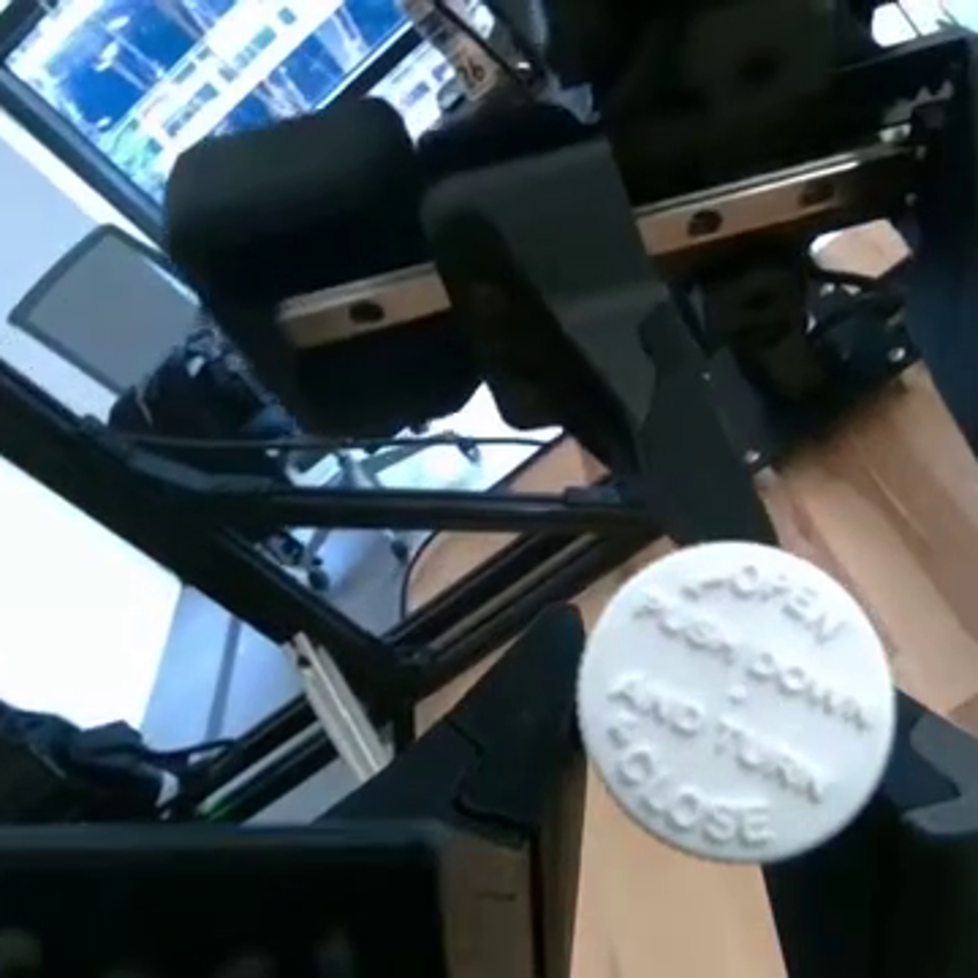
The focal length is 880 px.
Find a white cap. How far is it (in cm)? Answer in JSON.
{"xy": [734, 696], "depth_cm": 6.6}
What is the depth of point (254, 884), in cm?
3.5
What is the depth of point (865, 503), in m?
0.507
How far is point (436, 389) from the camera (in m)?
0.168
